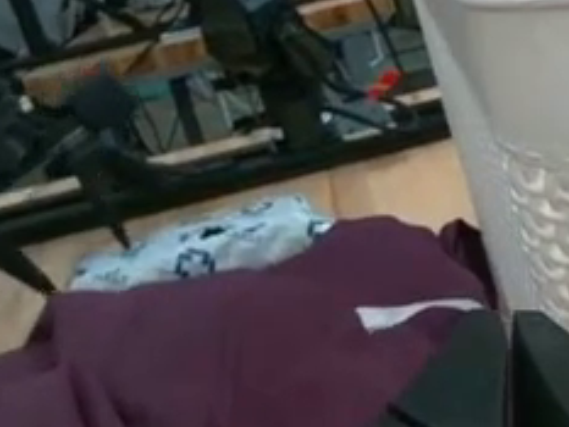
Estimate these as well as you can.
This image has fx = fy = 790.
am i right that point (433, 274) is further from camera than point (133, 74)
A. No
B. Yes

A. No

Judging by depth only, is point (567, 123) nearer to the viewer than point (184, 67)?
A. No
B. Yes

B. Yes

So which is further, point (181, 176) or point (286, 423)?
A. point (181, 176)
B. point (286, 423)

A. point (181, 176)

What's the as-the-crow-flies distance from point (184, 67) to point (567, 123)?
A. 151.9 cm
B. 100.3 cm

A. 151.9 cm

